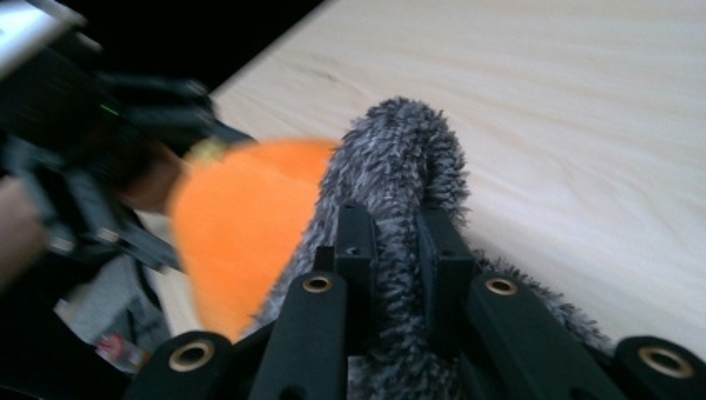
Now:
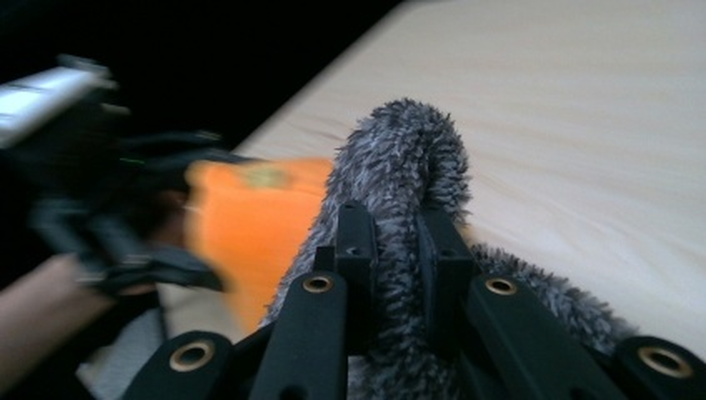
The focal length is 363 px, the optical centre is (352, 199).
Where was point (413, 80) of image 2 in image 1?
[417, 19]
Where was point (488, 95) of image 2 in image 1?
[499, 39]
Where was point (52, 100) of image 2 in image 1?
moved
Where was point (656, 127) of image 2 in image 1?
[683, 79]
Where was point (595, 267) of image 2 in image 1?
[603, 223]
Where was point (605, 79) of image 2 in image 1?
[630, 25]
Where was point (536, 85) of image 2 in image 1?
[553, 30]
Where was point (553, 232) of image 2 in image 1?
[561, 185]
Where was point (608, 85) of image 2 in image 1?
[633, 33]
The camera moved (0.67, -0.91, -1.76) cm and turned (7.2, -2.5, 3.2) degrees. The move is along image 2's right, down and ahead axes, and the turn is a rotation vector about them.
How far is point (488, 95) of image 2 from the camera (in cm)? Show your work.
Match in image 1: (499, 39)
Lens distortion: small
With the camera's turn undone = (499, 39) rotated by (-7.2, 2.5, -3.2) degrees = (503, 81)
Disparity in x = 503 - 488 = 15 px
Pixels from centre = 503 - 352 = 151 px
Depth = (focal length * move right - pixels from centre * move ahead) / disparity = (363 * 0.67 - 151 * (-1.76)) / 15 = (243.21 - (-265.76)) / 15 = 508.97 / 15 = 33.9 cm
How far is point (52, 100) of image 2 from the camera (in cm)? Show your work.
Match in image 1: it moved, so can't triangulate
Estimated depth ≈ 18.7 cm
